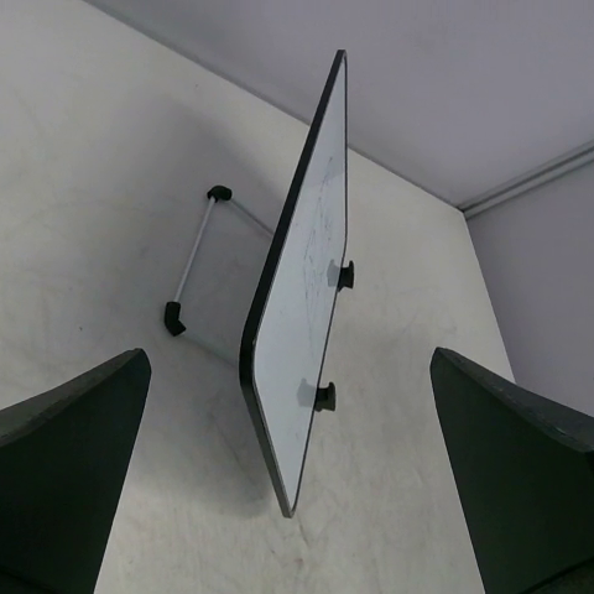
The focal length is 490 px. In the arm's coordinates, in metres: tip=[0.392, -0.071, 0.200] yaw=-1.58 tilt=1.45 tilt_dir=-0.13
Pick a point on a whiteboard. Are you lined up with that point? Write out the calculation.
Whiteboard: at (288, 321)
Spot straight below the gripper: (50, 456)
Offset right in the picture ~ 0.071 m
Offset up in the picture ~ 0.067 m
Picture right, in the arm's axes = (cos(yaw), sin(yaw)) = (cos(-1.58), sin(-1.58)) = (-0.009, -1.000)
Picture up, in the arm's axes = (-sin(yaw), cos(yaw)) = (1.000, -0.009)
Move = offset right * picture right + offset up * picture up = 0.071 * (-0.009, -1.000) + 0.067 * (1.000, -0.009) = (0.066, -0.072) m
Goal = tip + move = (0.392, -0.071) + (0.066, -0.072) = (0.458, -0.143) m
Length of the move = sqrt(0.066**2 + (-0.072)**2) = 0.098 m
Lined up (within 0.02 m)? 0.098 >= 0.02, so no
